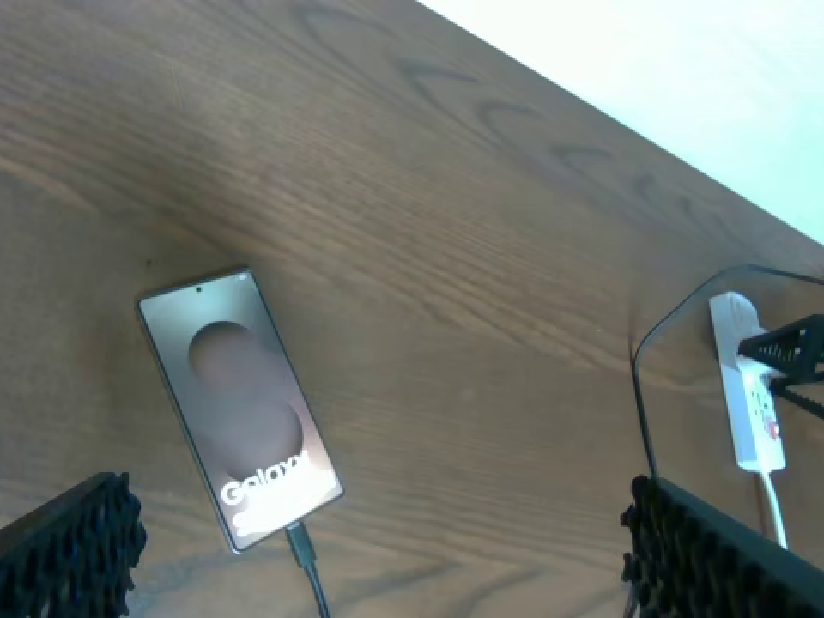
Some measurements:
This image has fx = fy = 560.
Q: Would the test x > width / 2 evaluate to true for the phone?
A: no
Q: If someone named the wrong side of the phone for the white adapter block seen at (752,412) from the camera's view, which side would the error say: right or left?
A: left
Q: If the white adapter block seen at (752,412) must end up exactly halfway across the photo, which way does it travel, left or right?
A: left
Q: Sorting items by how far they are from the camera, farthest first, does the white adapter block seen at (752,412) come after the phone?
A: no
